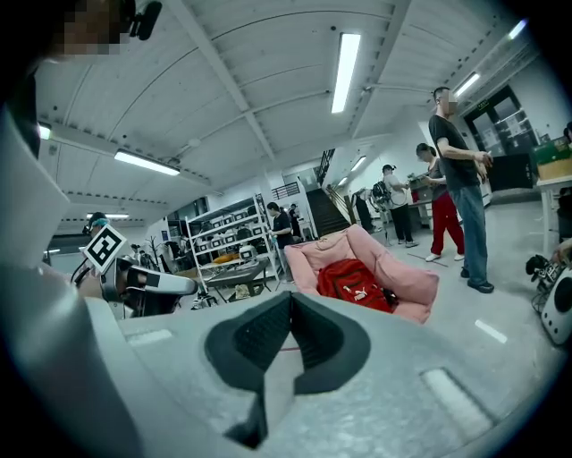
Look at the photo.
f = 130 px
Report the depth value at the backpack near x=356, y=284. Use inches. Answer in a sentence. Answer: The z-distance from the camera to the backpack near x=356, y=284 is 26.7 inches.
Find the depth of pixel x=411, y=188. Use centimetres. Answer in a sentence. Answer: Looking through the camera, pixel x=411, y=188 is about 267.0 centimetres away.
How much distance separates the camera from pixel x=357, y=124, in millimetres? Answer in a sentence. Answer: In camera coordinates, pixel x=357, y=124 has a depth of 2383 millimetres.
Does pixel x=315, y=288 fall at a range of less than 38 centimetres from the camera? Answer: No
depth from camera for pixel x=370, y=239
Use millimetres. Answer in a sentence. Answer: Looking through the camera, pixel x=370, y=239 is about 893 millimetres away.
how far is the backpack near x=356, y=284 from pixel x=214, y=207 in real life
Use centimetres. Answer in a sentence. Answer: A string stretched from pixel x=214, y=207 to the backpack near x=356, y=284 would measure 602.8 centimetres.
